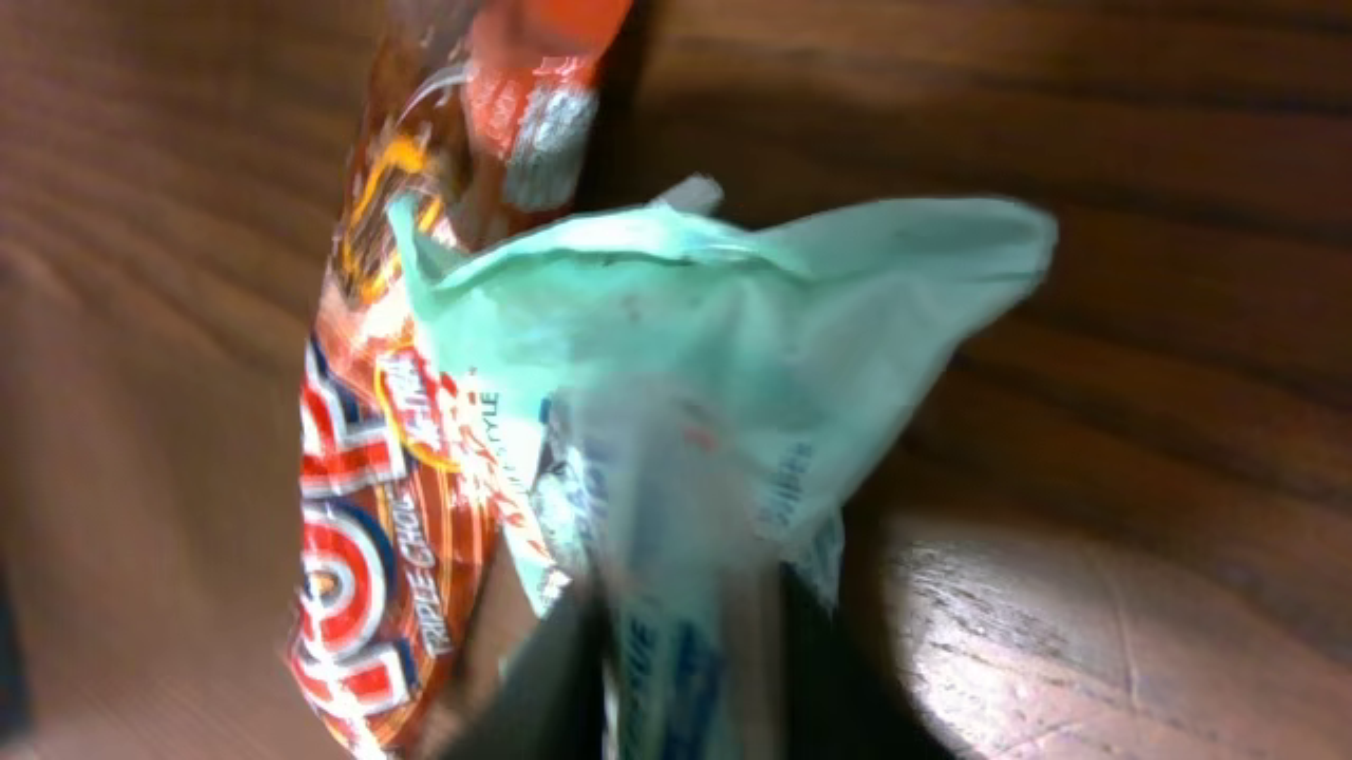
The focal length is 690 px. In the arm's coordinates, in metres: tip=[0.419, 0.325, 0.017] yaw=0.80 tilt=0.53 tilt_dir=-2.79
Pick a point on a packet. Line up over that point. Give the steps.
Packet: at (480, 102)
Going straight down, the gripper lands at: (741, 553)
Offset right in the image ≈ -0.030 m
Offset up in the image ≈ 0.071 m
Image right, in the arm's axes = (cos(yaw), sin(yaw)) = (cos(0.80), sin(0.80)) = (0.697, 0.717)
Image up, in the arm's axes = (-sin(yaw), cos(yaw)) = (-0.717, 0.697)
Move = offset right × image right + offset up × image up = -0.030 × (0.697, 0.717) + 0.071 × (-0.717, 0.697) = (-0.072, 0.028) m
Goal = tip + move = (0.419, 0.325) + (-0.072, 0.028) = (0.347, 0.353) m
Length of the move = √((-0.072)² + 0.028²) = 0.077 m
Lined up before the move (within 0.02 m)? 0.077 ≥ 0.02, so no
